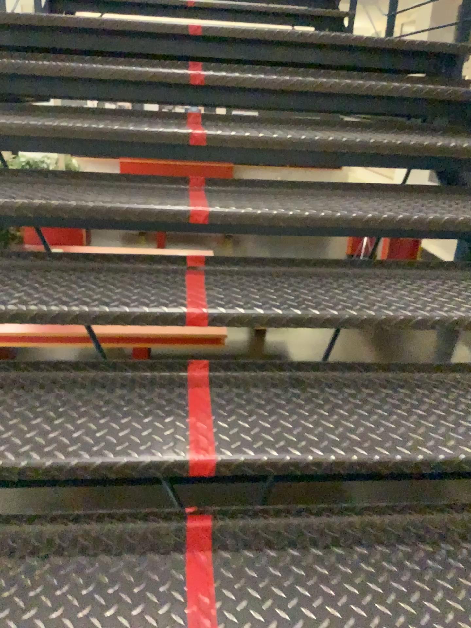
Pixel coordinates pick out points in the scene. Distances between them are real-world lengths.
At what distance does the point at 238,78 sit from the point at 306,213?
88 centimetres

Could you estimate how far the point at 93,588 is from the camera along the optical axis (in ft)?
2.97

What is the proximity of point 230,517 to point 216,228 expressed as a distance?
2.44 feet

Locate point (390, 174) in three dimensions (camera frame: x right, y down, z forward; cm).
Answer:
(53, -45, 180)

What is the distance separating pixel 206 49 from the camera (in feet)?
6.81

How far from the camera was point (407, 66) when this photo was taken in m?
2.21

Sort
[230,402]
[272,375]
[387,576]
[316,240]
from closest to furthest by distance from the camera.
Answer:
[387,576] < [230,402] < [272,375] < [316,240]

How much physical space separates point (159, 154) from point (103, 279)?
0.50 m

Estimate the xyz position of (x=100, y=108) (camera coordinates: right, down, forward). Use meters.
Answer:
(-0.46, -0.69, 1.82)

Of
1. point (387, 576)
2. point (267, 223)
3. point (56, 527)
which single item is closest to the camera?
point (387, 576)

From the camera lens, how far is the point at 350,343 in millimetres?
1299

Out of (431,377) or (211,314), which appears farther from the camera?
(431,377)

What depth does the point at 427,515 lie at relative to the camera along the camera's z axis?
3.61ft

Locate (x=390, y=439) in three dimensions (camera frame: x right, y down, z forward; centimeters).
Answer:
(32, 27, 107)

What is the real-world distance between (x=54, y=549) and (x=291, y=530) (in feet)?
1.50

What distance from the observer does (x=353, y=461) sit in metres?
1.02

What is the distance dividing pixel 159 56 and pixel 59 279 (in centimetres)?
118

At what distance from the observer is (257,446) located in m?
1.02

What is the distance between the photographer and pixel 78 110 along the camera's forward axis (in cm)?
179

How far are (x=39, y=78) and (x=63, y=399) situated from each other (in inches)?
52.6

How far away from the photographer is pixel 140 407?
1122mm

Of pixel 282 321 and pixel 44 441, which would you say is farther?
pixel 282 321

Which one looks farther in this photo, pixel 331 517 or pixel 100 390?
pixel 100 390
